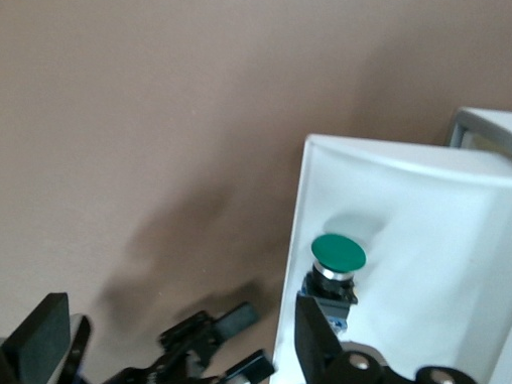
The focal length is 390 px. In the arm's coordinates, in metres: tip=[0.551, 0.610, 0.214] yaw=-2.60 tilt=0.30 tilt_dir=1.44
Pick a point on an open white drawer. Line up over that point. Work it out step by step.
Open white drawer: at (410, 213)
Going straight down, the gripper lands at: (242, 147)
Gap right in the picture ≈ 0.126 m
Gap up in the picture ≈ -0.013 m
Picture right, in the arm's axes = (cos(yaw), sin(yaw)) = (cos(-2.60), sin(-2.60)) = (-0.857, -0.516)
Picture up, in the arm's axes = (-sin(yaw), cos(yaw)) = (0.516, -0.857)
Move = gap right × picture right + gap up × picture up = 0.126 × (-0.857, -0.516) + (-0.013) × (0.516, -0.857) = (-0.115, -0.054) m
Goal = tip + move = (0.551, 0.610) + (-0.115, -0.054) = (0.436, 0.556) m
Distance to move = √((-0.115)² + (-0.054)²) = 0.127 m
Already lined up (within 0.02 m)? 0.127 ≥ 0.02, so no
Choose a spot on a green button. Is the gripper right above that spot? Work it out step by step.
Green button: at (335, 268)
Going straight down, the gripper lands at: (242, 147)
Gap right in the picture ≈ 0.078 m
Gap up in the picture ≈ -0.051 m
Picture right, in the arm's axes = (cos(yaw), sin(yaw)) = (cos(-2.60), sin(-2.60)) = (-0.857, -0.516)
Picture up, in the arm's axes = (-sin(yaw), cos(yaw)) = (0.516, -0.857)
Move = gap right × picture right + gap up × picture up = 0.078 × (-0.857, -0.516) + (-0.051) × (0.516, -0.857) = (-0.093, 0.003) m
Goal = tip + move = (0.551, 0.610) + (-0.093, 0.003) = (0.458, 0.613) m
Distance to move = √((-0.093)² + 0.003²) = 0.093 m
Lined up (within 0.02 m)? 0.093 ≥ 0.02, so no
